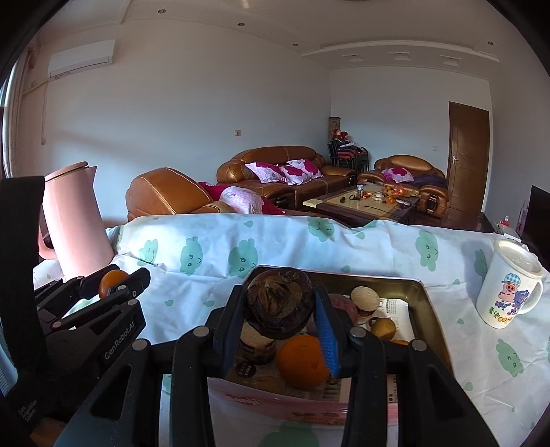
Input: Between the point at (201, 315) and the point at (328, 342), what's the distance? Report lengths in feet.
Output: 0.6
Input: How much distance separates the camera from the point at (310, 159)? Report lengths in feet.
Output: 11.2
Input: Is it more than 20 ft from the camera to the point at (220, 166)?
Output: nope
Input: Tell me how far into the scene the point at (328, 342) sits, measured from the camera. Report lengths in feet.
Output: 0.3
Input: Based on this photo, what's the distance between the point at (377, 150) and the point at (453, 167)? Report lengths in feet.
Output: 5.4
Input: The point at (377, 150) vs the point at (453, 167): is the first one nearer the camera?
Output: nope
